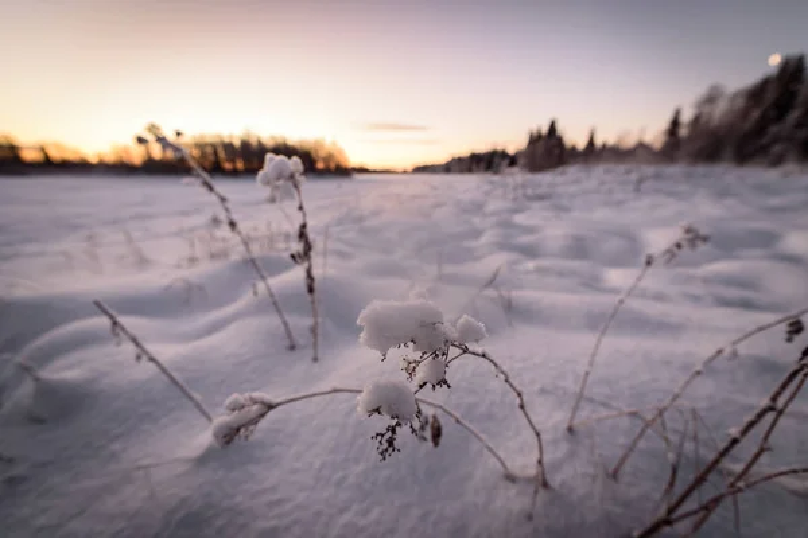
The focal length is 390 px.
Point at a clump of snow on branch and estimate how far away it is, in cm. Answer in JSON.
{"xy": [403, 326], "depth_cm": 21.7}
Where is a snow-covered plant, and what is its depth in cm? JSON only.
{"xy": [399, 393], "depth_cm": 23.3}
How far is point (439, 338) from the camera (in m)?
0.217
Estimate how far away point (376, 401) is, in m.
0.227
